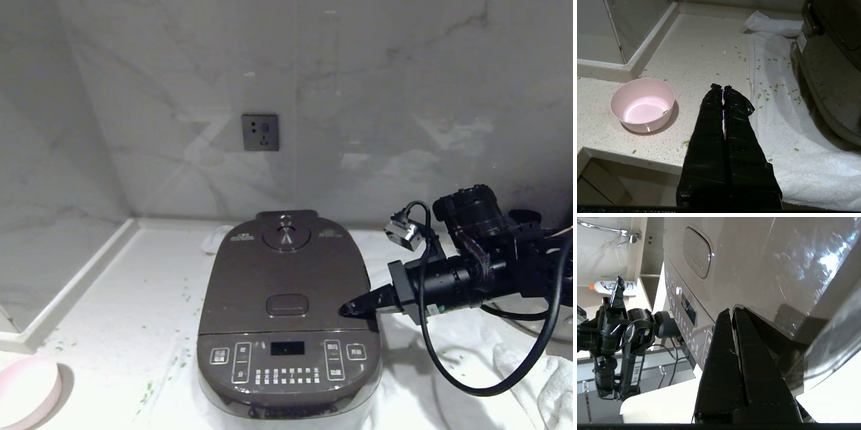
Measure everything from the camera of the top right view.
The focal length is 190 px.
Q1. Compared to the point at [833, 75], how much farther from the lens is the point at [795, 87]? Round it.
A1. around 0.15 metres

Q2. Quick one: depth of the desk at [696, 55]? Round it.
A2. around 0.55 metres

Q3. Let me check the distance from the point at [775, 50] to the desk at [696, 55]. Round it.
A3. around 0.23 metres

